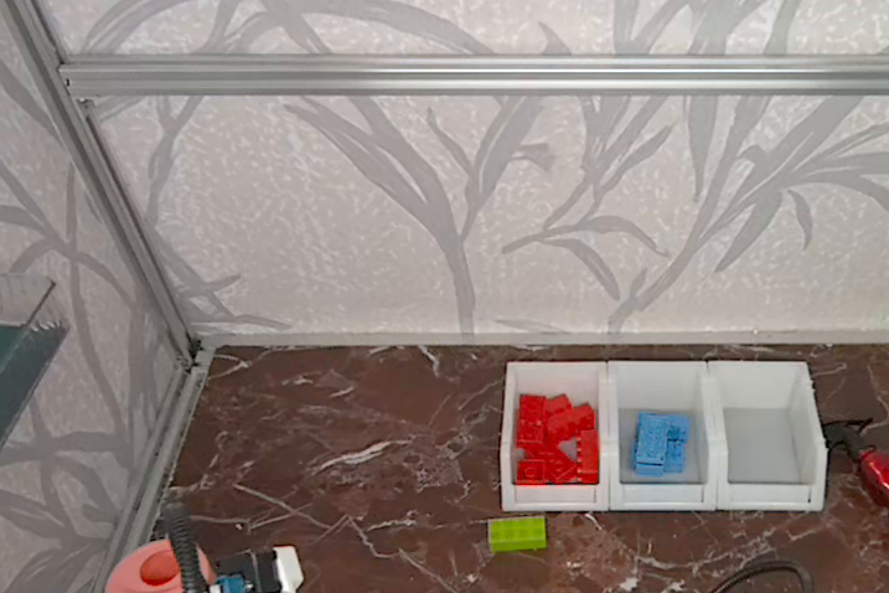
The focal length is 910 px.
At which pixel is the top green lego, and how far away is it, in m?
(505, 536), 1.018 m
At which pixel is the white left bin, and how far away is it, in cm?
(574, 380), 110.6 cm
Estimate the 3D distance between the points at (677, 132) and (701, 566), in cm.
49.2
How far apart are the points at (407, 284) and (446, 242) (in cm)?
9.1
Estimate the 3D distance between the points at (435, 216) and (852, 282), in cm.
55.2
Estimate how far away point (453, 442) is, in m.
1.127
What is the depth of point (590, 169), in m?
1.080
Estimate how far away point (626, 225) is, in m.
1.135
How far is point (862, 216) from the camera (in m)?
1.133
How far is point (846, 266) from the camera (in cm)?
119.1
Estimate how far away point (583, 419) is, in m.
1.107
